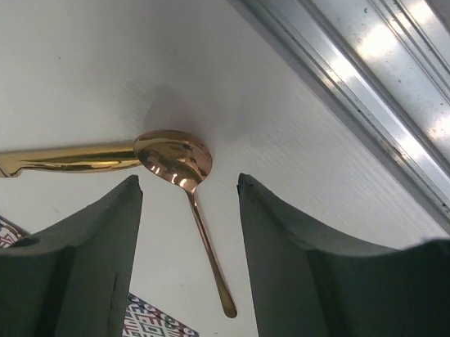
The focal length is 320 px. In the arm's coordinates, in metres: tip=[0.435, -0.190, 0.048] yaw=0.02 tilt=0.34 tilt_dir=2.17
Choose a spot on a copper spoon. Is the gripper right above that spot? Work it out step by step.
Copper spoon: pixel (176, 156)
Where the gripper would land: (197, 156)
Offset right in the picture ~ -0.010 m
Offset up in the picture ~ 0.000 m
Picture right, in the arm's axes = (cos(yaw), sin(yaw)) = (cos(0.02), sin(0.02)) = (1.000, 0.020)
Picture up, in the arm's axes = (-sin(yaw), cos(yaw)) = (-0.020, 1.000)
Move = offset right * picture right + offset up * picture up = -0.010 * (1.000, 0.020) + 0.000 * (-0.020, 1.000) = (-0.010, 0.000) m
Target = tip + move = (0.435, -0.190) + (-0.010, 0.000) = (0.425, -0.190) m
Distance to move = sqrt((-0.010)**2 + 0.000**2) = 0.010 m
Lined up (within 0.02 m)? 0.010 < 0.02, so yes
